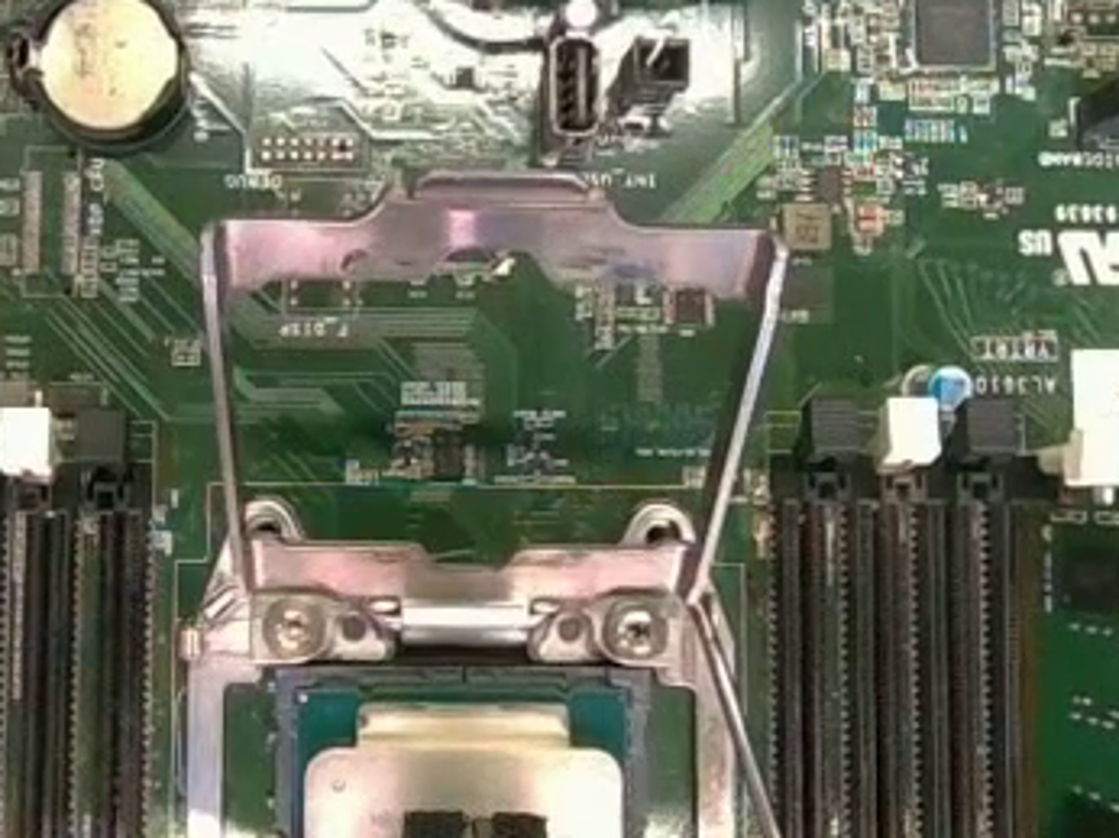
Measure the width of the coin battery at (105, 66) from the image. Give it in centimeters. 2.2 centimeters.
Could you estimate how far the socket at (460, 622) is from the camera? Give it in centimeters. 17.4 centimeters.
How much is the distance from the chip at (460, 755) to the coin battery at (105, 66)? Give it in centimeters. 10.6 centimeters.
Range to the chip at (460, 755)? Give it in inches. 6.7 inches.
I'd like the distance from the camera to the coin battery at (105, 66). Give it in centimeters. 17.9 centimeters.
